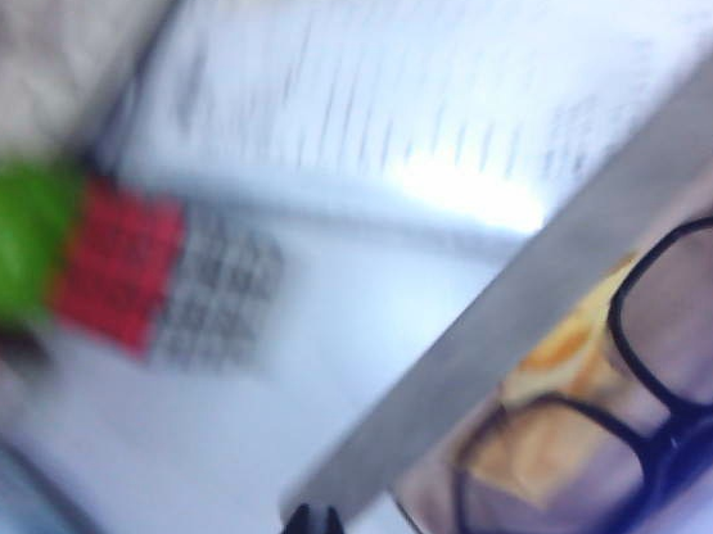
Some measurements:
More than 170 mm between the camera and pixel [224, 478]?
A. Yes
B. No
A.

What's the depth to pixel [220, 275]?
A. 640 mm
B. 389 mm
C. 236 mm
C.

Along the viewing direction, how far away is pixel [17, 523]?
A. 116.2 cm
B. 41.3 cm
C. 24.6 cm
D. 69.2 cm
C.

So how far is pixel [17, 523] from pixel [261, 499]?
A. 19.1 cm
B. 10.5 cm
B.

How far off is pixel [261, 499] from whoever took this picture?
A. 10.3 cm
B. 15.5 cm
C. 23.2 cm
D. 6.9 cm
C.

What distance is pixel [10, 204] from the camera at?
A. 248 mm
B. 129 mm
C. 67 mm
A.

